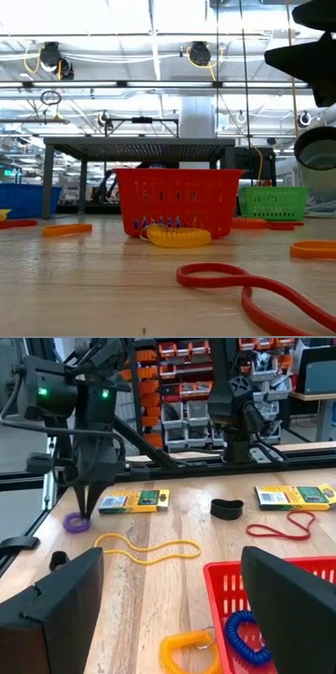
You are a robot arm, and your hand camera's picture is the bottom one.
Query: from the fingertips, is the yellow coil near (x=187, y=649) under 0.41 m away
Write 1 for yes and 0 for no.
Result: 1
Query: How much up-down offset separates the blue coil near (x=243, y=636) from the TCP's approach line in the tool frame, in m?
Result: Around 0.140 m down, I think.
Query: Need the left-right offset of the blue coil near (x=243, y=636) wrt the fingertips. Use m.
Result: Should be 0.076 m right.
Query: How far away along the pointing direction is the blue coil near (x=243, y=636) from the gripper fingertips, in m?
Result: I'd say 0.108 m.
